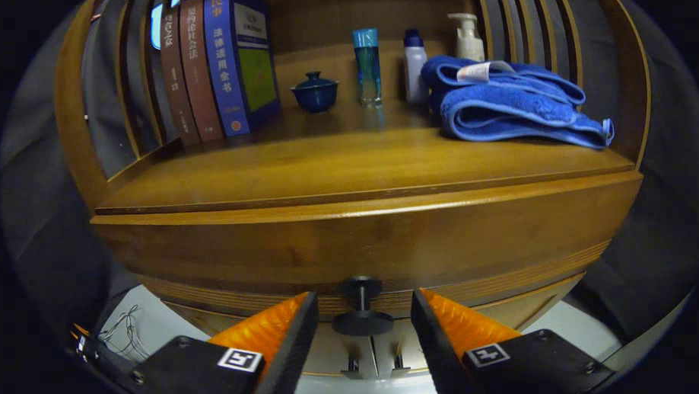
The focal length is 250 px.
Of the folded blue towel at (516,104) and the blue cap at (414,39), which one is farther from the camera? -> the blue cap
Which has more distance from the camera: the white pump dispenser at (468,37) or the wooden drawer at (356,254)? -> the white pump dispenser
From the viewpoint of this shot, is the polished wooden desk at (356,171) under 300 millimeters away? -> yes
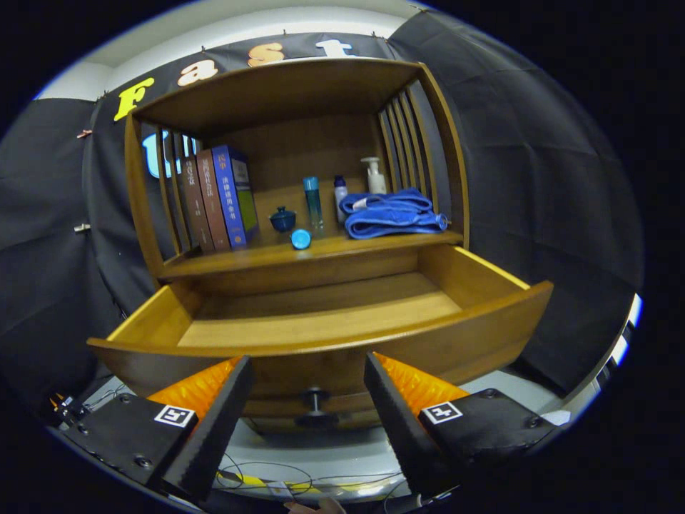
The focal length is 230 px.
Of the dark blue lidded cup at (282,219) and the surface at (128,205), which one is farther from the camera? -> the surface at (128,205)
Which has more distance from the camera: the countertop at (389,245) or the pump bottle at (374,175)? -> the pump bottle
From the viewpoint of this shot, is the wooden drawer at (317,321) under 200 millimeters away? -> no
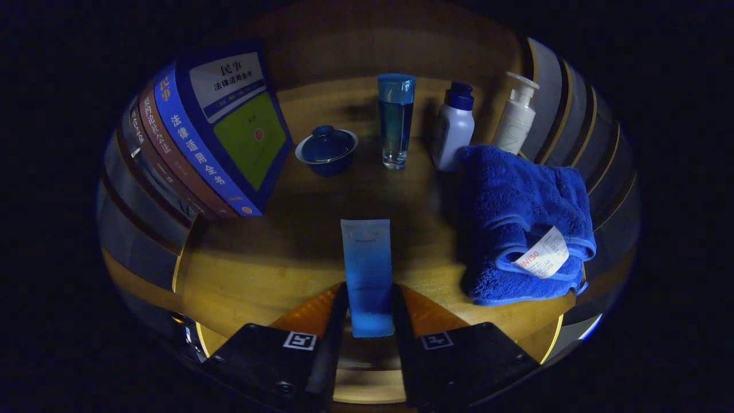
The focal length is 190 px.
Of the folded blue towel at (519,217) and the lidded bowl at (327,150), which one is farther from the camera? -> the lidded bowl
Which has more distance from the camera: the blue tube at (367,275) or the wooden worktop at (258,269)? -> the wooden worktop
From the viewpoint of this shot, is the surface at (452,199) under 90 millimeters away? -> no
